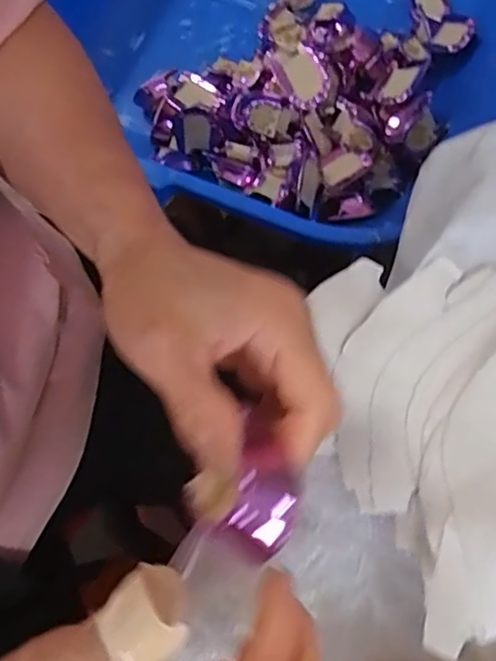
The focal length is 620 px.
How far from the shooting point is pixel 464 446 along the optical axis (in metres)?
0.266

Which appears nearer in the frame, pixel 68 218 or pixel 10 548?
pixel 68 218

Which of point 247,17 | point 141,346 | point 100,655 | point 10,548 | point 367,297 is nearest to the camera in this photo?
point 100,655

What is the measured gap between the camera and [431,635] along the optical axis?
23.6 centimetres

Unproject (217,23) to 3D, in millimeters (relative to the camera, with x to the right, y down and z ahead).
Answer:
(-34, -342, 670)

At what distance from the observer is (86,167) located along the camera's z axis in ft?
0.885

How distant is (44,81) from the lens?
300 mm

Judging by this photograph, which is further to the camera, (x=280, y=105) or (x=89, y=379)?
(x=280, y=105)

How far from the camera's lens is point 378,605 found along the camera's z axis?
0.935 ft

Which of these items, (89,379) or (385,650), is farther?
(89,379)

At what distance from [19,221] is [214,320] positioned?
0.655 feet

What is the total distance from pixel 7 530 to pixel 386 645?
0.734ft

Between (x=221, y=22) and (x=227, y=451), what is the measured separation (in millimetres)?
598

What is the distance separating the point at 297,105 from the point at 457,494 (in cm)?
39.3

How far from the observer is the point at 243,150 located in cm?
53.3

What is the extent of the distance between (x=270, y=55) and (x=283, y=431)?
1.578ft

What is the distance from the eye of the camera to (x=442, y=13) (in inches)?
24.39

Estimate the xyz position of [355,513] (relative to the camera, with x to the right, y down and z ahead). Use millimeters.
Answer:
(50, 85, 291)

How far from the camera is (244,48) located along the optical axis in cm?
66.8

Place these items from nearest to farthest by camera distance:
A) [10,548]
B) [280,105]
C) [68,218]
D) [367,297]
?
[68,218] → [367,297] → [10,548] → [280,105]

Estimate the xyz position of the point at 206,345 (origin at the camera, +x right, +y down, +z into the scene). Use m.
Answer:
(-0.015, 0.005, 0.225)

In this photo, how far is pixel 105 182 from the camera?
0.870 ft

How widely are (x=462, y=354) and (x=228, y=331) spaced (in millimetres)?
126
